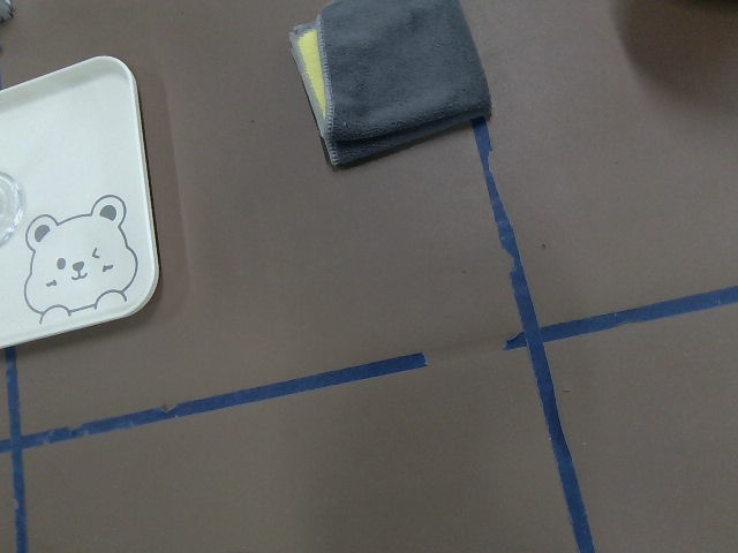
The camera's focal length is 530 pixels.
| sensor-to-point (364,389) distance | 0.364 meters |
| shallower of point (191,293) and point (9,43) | point (191,293) |
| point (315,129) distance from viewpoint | 0.406 meters |
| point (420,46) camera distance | 0.388 meters |
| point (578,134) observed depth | 0.365 meters |
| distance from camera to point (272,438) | 0.371 meters |
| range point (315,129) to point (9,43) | 0.313 meters |
